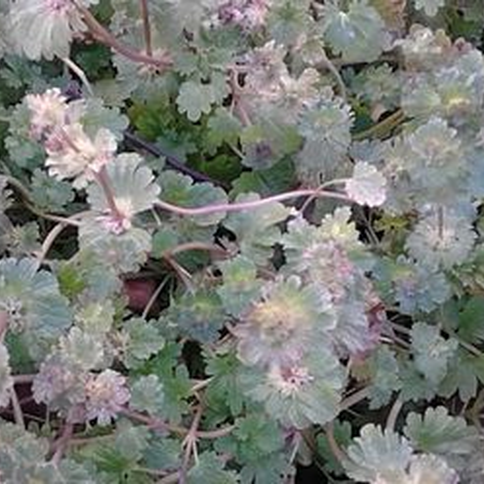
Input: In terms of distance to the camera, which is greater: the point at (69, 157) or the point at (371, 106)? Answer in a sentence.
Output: My answer is the point at (371, 106).
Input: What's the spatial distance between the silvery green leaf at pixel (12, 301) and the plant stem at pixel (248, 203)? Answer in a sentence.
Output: I'd say 5.0 cm.
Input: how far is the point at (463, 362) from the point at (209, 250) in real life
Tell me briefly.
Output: About 5.4 cm, straight-line.
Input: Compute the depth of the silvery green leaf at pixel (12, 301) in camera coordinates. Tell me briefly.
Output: Approximately 33.5 cm.
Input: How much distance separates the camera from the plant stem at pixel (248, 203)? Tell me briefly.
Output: 35.4 cm.
